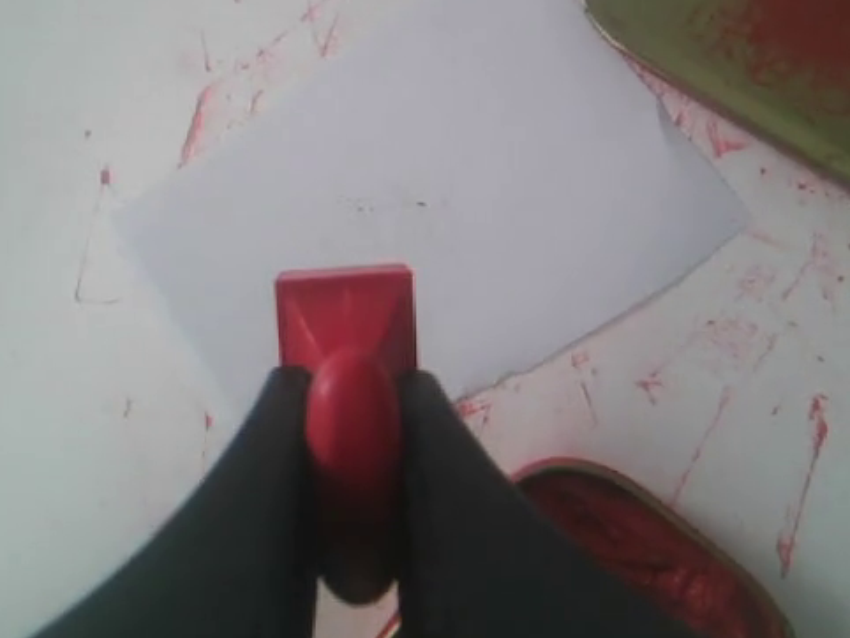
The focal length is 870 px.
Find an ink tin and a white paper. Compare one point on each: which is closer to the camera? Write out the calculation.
Ink tin: pixel (663, 545), depth ≈ 21.8 cm
White paper: pixel (489, 157), depth ≈ 24.7 cm
Compare the depths: 21.8 < 24.7
Closer to the camera: ink tin
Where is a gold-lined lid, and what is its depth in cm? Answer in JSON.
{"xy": [767, 18], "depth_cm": 23.9}
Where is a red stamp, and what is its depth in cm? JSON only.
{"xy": [346, 326], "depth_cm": 11.5}
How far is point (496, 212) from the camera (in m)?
0.245
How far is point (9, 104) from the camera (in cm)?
27.4
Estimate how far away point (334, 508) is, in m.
0.099
